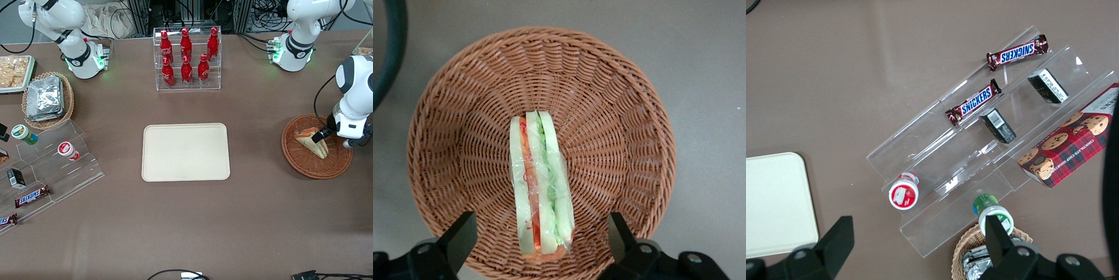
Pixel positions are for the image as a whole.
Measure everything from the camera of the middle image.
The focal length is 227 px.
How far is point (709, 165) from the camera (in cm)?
29.4
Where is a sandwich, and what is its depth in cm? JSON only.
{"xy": [540, 189], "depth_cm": 20.4}
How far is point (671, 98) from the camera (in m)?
0.283
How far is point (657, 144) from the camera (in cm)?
23.8
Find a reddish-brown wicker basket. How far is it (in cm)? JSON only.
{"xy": [623, 116], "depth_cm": 27.0}
